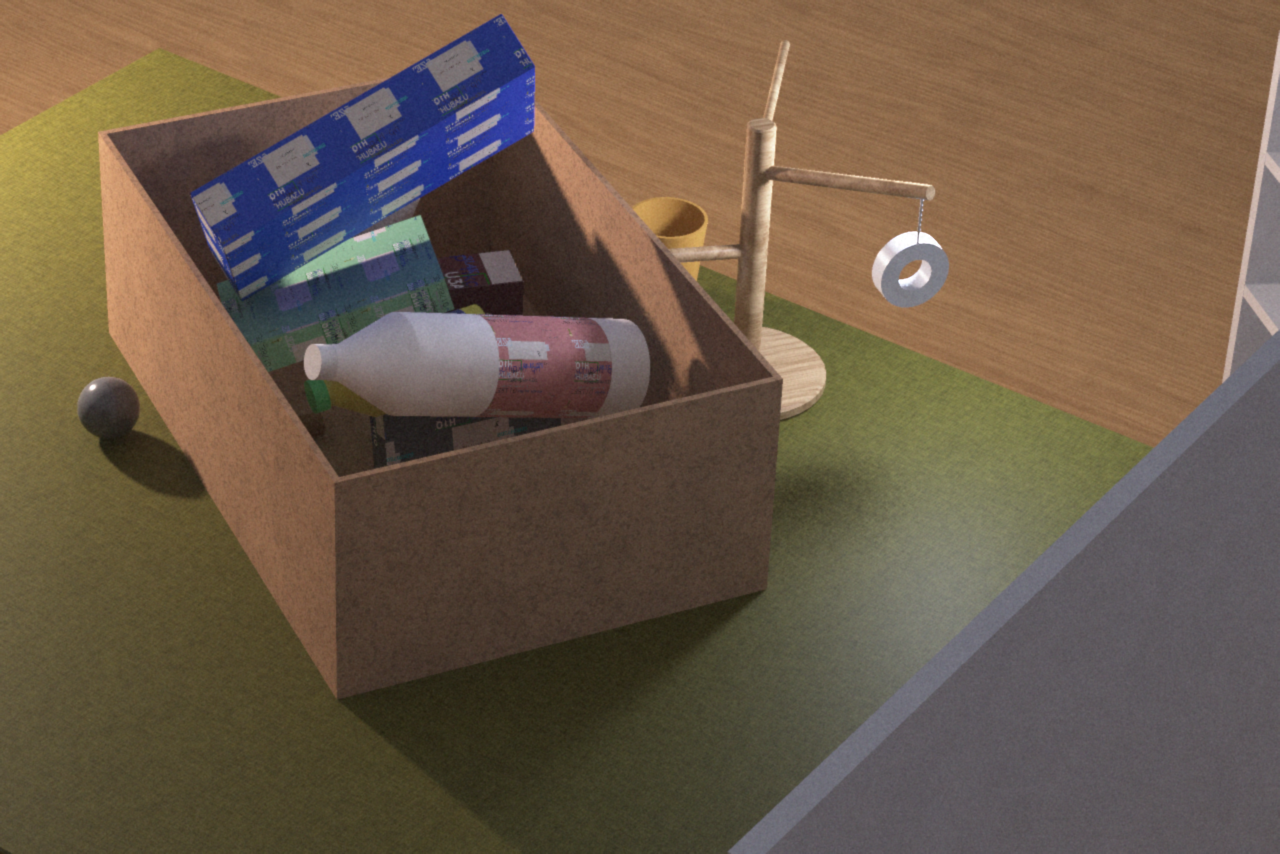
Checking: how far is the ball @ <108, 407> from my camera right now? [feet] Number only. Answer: 10.3
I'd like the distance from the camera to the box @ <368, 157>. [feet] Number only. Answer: 9.6
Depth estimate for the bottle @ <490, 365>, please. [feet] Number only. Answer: 9.6
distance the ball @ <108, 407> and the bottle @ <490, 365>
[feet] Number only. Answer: 1.3
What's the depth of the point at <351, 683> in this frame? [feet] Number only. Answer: 9.4
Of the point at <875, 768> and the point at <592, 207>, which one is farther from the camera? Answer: point at <592, 207>
